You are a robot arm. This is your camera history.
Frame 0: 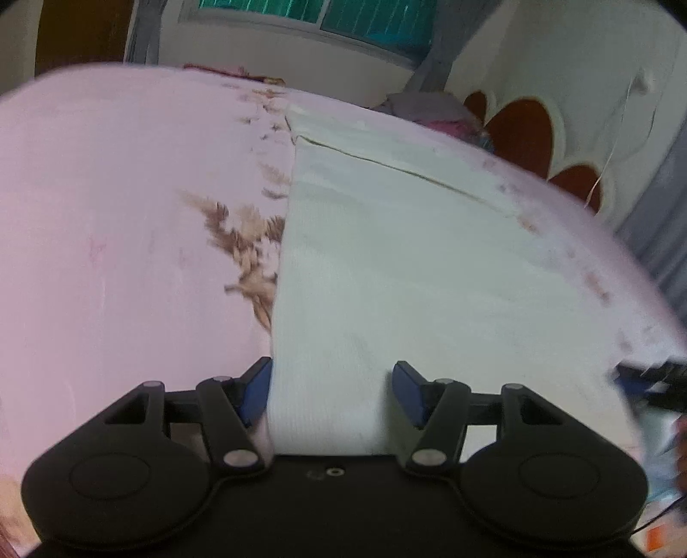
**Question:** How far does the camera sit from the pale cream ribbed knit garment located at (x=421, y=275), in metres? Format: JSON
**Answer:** {"answer_m": 0.245}

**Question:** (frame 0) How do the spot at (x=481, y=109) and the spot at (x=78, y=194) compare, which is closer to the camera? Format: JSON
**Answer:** {"answer": "spot at (x=78, y=194)"}

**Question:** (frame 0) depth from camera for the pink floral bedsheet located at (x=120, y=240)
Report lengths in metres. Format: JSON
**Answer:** {"answer_m": 0.169}

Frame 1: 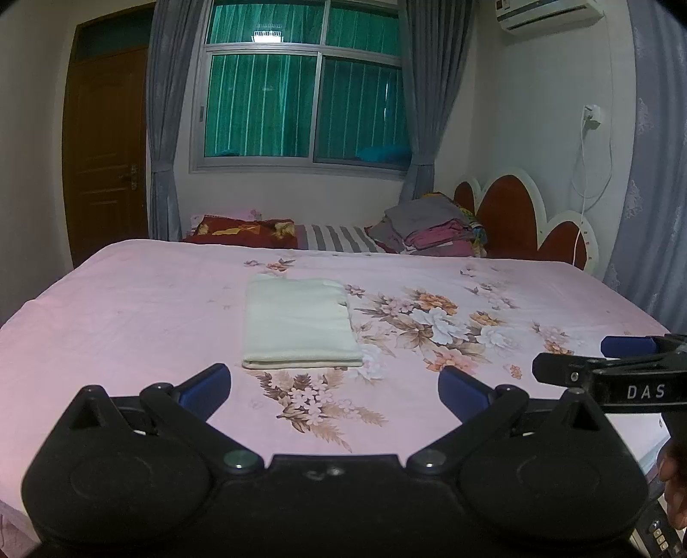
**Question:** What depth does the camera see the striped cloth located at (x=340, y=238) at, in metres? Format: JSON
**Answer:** {"answer_m": 1.983}

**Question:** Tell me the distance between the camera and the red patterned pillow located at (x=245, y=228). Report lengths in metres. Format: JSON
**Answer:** {"answer_m": 1.690}

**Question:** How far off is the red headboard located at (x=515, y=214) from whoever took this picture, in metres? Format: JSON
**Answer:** {"answer_m": 1.575}

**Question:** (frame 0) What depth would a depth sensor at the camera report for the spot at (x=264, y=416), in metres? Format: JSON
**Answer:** {"answer_m": 0.129}

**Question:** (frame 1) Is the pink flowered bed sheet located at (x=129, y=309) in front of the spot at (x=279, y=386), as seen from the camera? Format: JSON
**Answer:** {"answer": false}

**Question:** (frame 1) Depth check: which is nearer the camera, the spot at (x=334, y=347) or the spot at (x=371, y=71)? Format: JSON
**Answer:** {"answer": "spot at (x=334, y=347)"}

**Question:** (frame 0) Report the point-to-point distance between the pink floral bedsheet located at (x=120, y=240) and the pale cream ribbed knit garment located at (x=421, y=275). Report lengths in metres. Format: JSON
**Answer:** {"answer_m": 0.221}

